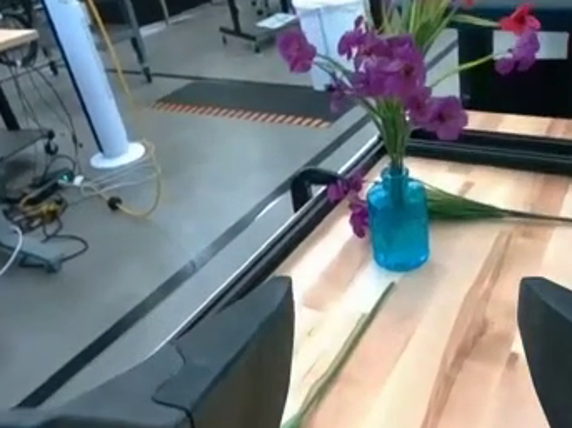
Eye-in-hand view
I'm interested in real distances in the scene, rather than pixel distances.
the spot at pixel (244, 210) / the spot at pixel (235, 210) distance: 0.04 m
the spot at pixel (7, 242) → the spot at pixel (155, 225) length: 0.61 m
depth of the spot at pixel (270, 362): 0.09 m
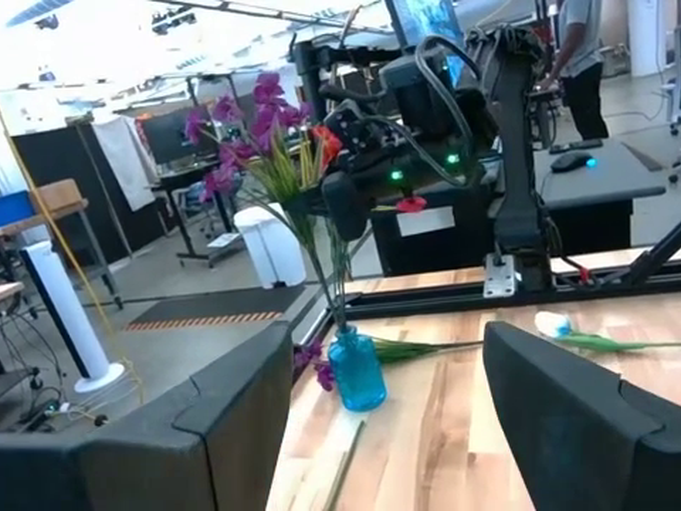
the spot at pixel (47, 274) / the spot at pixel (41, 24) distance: 3.19 m
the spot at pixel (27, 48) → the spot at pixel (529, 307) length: 5.38 m
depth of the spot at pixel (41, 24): 4.46 m
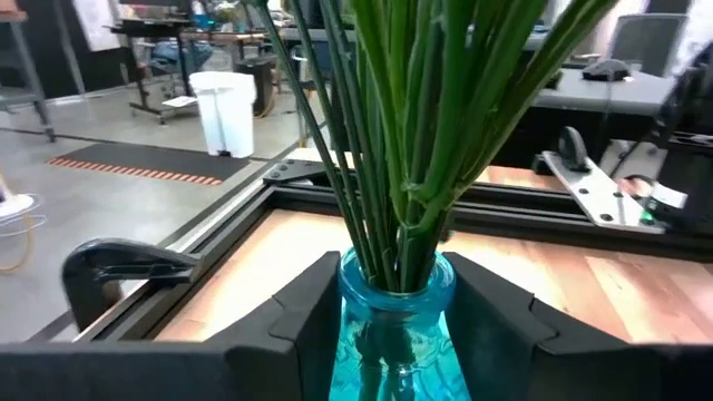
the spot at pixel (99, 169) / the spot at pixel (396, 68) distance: 3.07 m
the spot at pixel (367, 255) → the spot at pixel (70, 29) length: 5.34 m
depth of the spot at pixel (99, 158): 2.70 m
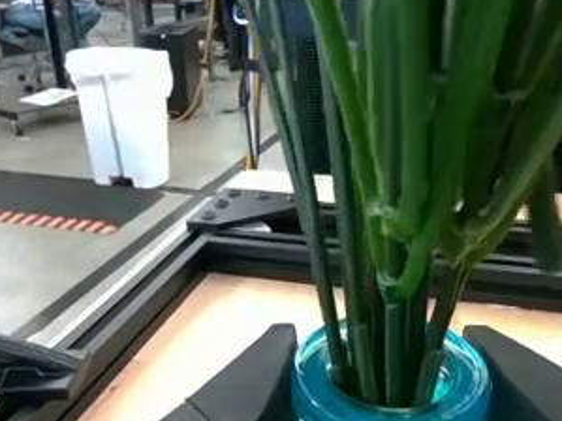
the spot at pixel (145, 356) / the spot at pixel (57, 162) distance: 3.19 m
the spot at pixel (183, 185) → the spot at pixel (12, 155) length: 1.11 m
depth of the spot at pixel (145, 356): 0.27 m
